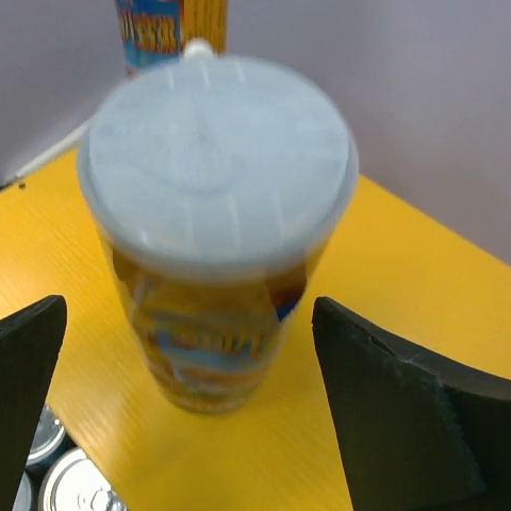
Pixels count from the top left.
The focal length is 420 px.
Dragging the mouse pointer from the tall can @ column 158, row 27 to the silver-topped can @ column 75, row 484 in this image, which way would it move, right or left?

left

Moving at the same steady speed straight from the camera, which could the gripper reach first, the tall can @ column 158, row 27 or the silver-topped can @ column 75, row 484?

the tall can

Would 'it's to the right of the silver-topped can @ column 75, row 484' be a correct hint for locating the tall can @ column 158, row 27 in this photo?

yes

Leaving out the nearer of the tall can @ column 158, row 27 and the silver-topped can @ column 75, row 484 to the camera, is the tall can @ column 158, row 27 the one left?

no

